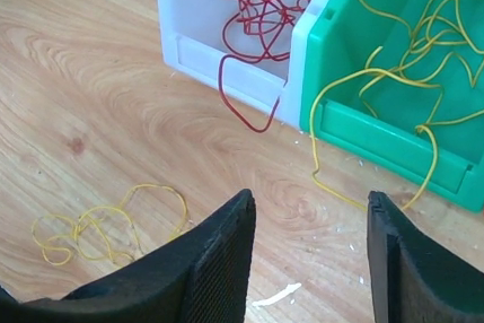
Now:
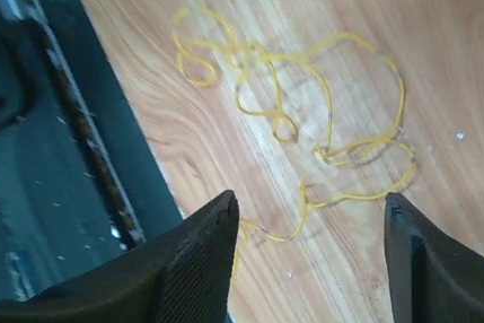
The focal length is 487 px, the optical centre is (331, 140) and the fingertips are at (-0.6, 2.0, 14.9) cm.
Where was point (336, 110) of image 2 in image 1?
[151, 232]
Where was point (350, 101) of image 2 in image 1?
[155, 221]
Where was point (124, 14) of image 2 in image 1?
[4, 251]
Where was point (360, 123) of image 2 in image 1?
[167, 231]
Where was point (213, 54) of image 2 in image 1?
[64, 240]
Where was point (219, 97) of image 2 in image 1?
[76, 264]
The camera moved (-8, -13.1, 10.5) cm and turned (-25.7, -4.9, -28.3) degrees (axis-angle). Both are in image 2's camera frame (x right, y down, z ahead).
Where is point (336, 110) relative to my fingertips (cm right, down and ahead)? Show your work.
Same point in image 1: (151, 232)
Lens distortion: small
With the camera's turn undone = (151, 232) rotated by (25.7, 4.9, 28.3) degrees = (220, -72)
Shift in y = -72 − 110 = -182 px
Pixels from centre = -72 − 140 = -212 px
Depth = (focal length × move down − pixels from centre × move ahead) / shift = (487 × (-13.1) − (-212) × 10.5) / (-182) = (-6379.7 − (-2226)) / (-182) = -4153.7 / (-182) = 22.8 cm
Right of the camera = (x − centre x) × depth / focal length = (336 − 331) × 22.8 / 487 = 0.2 cm
Down from the camera = (y − centre y) × depth / focal length = (110 − 140) × 22.8 / 487 = -1.4 cm
From the fingertips = (right, down, depth) − fingertips = (0.2, -1.4, 22.8) − (-0.6, 2.0, 14.9) = (0.8, -3.4, 7.9) cm
If I closed now, would that point be between the fingertips? no
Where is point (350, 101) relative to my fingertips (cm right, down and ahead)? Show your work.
Same point in image 1: (155, 221)
Lens distortion: small
With the camera's turn undone = (155, 221) rotated by (25.7, 4.9, 28.3) degrees = (227, -81)
Shift in y = -81 − 101 = -182 px
Pixels from centre = -81 − 140 = -221 px
Depth = (focal length × move down − pixels from centre × move ahead) / shift = (487 × (-13.1) − (-221) × 10.5) / (-182) = (-6379.7 − (-2320.5)) / (-182) = -4059.2 / (-182) = 22.3 cm
Right of the camera = (x − centre x) × depth / focal length = (350 − 331) × 22.3 / 487 = 0.9 cm
Down from the camera = (y − centre y) × depth / focal length = (101 − 140) × 22.3 / 487 = -1.8 cm
From the fingertips = (right, down, depth) − fingertips = (0.9, -1.8, 22.3) − (-0.6, 2.0, 14.9) = (1.5, -3.8, 7.4) cm
If I closed now, would that point be between the fingertips? no
